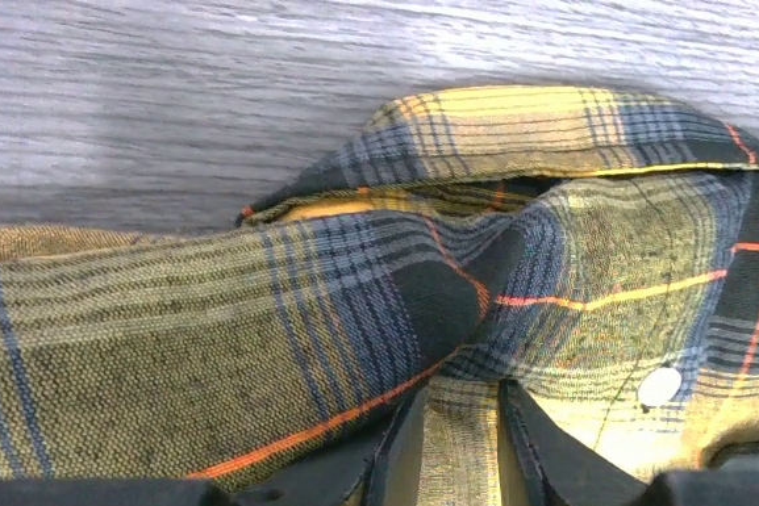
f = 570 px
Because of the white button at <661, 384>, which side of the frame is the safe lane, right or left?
Left
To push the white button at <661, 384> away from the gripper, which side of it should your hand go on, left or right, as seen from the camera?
Left
